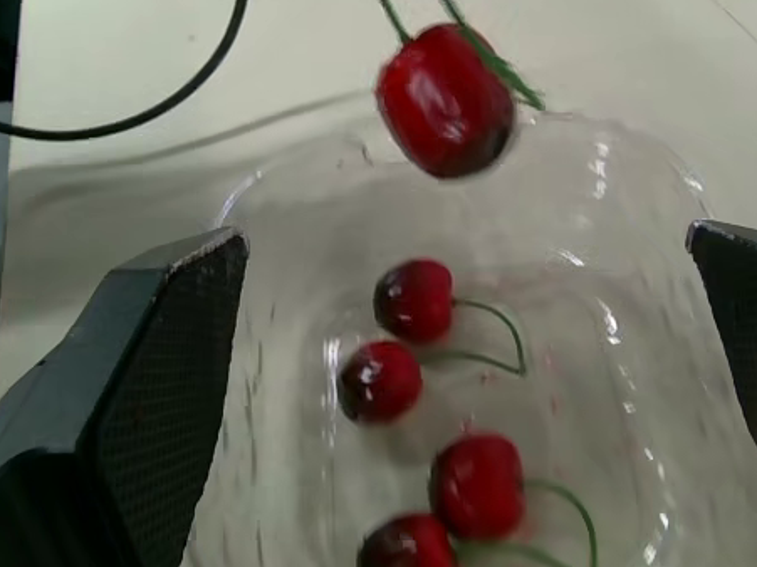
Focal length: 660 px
How wide do my fingers need to spread to hold the red cherry at (447, 108)? (Unit: cm)
Answer:
2.1
Depth estimate for the red cherry at (447, 108), please. (Unit: cm)
Answer:
11.3
From this vantage point, how far off is the bowl at (563, 237)? (Unit: cm)
Answer:
27.9
